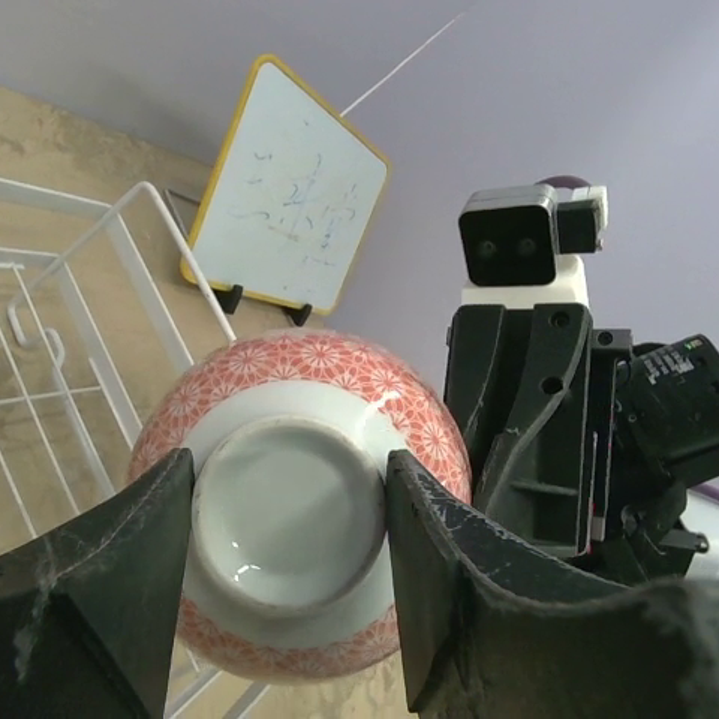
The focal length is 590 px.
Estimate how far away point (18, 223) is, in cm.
42.8
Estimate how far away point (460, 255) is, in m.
0.762
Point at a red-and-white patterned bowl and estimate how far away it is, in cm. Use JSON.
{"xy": [289, 418], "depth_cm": 14.6}
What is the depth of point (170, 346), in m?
0.325
